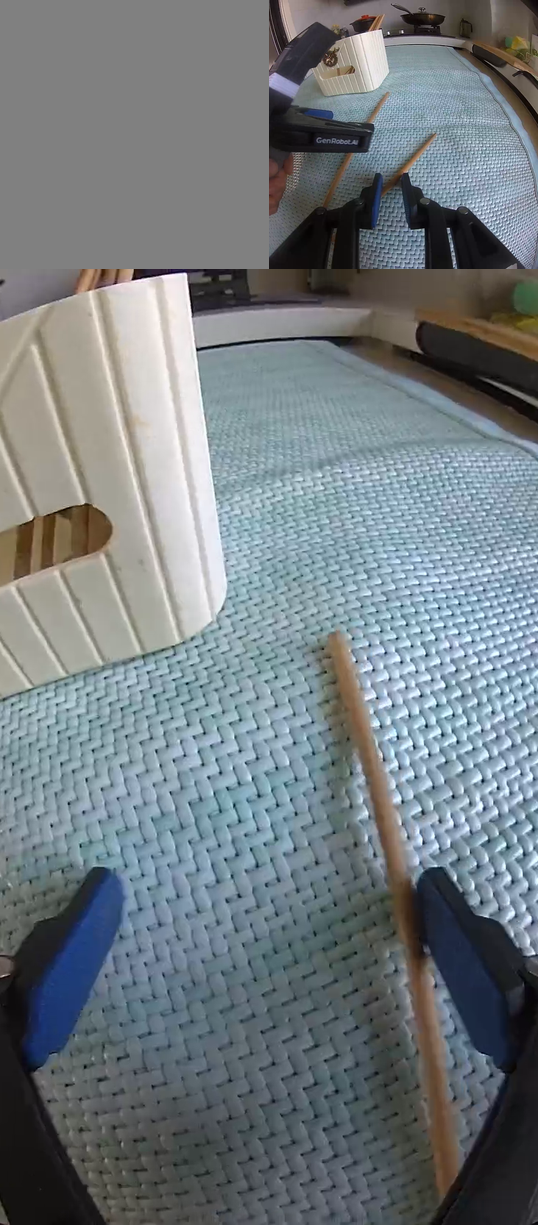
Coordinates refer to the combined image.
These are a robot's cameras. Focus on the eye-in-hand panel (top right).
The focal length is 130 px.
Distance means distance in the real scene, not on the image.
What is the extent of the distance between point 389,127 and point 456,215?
14.0 centimetres

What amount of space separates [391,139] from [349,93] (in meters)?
0.172

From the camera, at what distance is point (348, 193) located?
0.118 m

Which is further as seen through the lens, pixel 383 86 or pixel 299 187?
pixel 383 86

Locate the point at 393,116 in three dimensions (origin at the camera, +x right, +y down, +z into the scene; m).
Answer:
(-0.015, -0.028, 0.193)

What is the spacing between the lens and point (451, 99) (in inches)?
8.48

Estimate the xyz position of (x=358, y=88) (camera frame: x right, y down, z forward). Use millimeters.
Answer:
(-91, -98, 242)

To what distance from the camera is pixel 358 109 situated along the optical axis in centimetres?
21.0

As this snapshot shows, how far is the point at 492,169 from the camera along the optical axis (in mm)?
123

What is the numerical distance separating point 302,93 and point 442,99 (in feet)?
1.479

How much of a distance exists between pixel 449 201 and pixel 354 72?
0.261 meters

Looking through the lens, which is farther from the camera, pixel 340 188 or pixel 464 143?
pixel 464 143

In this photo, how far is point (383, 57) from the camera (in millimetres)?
254

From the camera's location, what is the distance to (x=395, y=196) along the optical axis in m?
0.115

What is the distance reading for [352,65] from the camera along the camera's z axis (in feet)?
0.659

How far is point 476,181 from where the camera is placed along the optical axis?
0.117m

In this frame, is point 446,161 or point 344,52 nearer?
point 446,161
